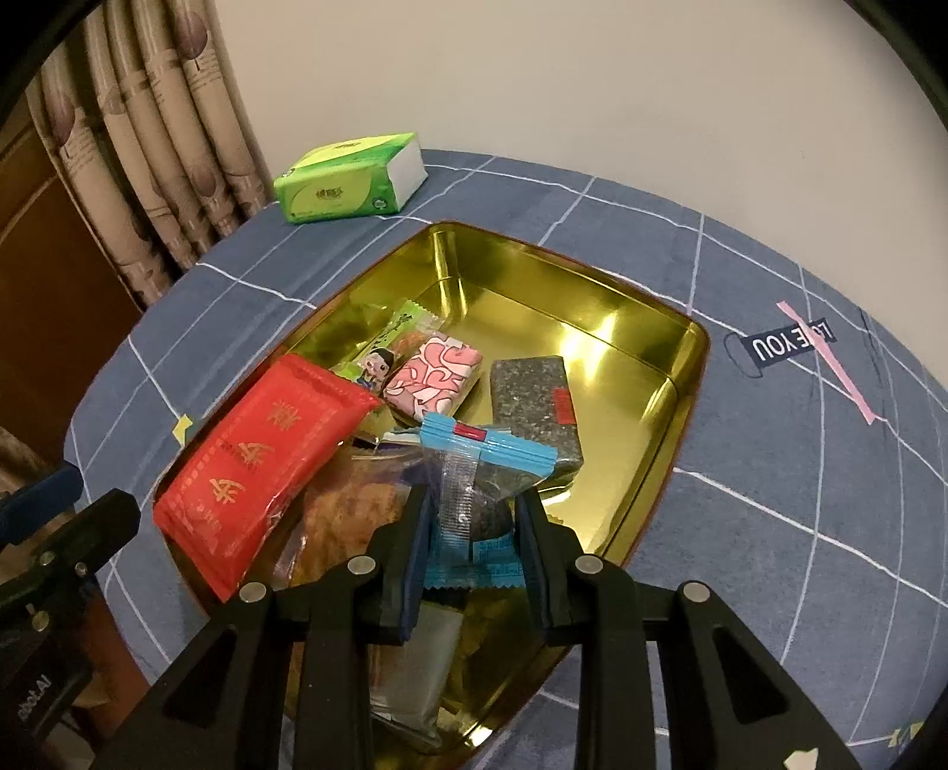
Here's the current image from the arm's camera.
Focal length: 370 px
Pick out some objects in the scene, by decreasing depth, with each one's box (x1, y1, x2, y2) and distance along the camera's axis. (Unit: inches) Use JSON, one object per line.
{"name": "green tissue pack", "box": [274, 133, 427, 223], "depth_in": 10.6}
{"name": "green candy wrapper", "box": [332, 300, 444, 394], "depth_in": 8.4}
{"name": "gold metal tray", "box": [214, 223, 709, 770], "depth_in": 7.8}
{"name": "pink patterned candy", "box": [383, 333, 483, 422], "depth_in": 6.9}
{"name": "grey plastic packet", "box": [490, 356, 584, 488], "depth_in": 6.4}
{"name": "red snack packet", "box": [153, 354, 380, 601], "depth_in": 4.5}
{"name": "grey plastic packet", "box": [369, 601, 463, 745], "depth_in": 3.6}

